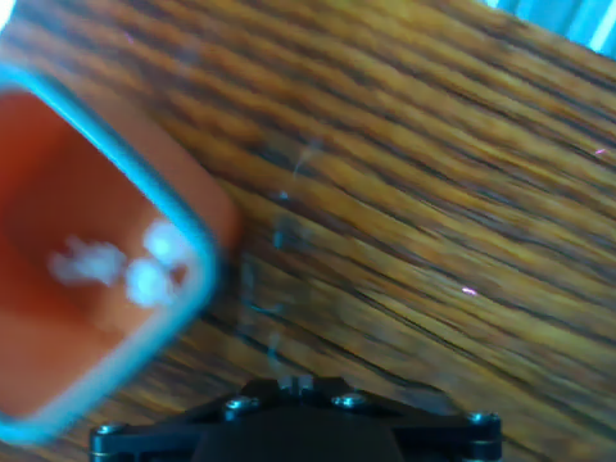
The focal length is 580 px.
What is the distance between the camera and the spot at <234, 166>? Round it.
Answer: 37cm
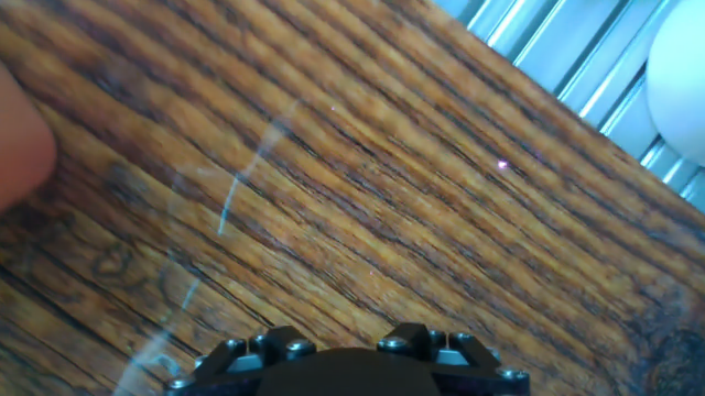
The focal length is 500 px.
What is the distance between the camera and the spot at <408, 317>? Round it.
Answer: 34cm
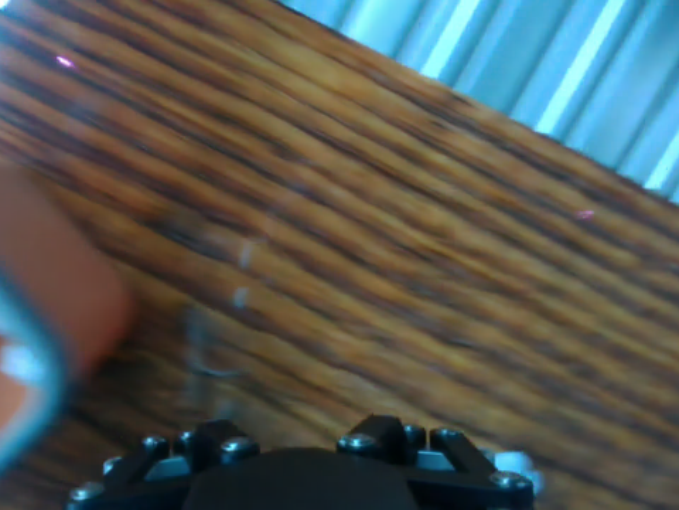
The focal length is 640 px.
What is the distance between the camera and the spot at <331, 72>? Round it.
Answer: 39cm
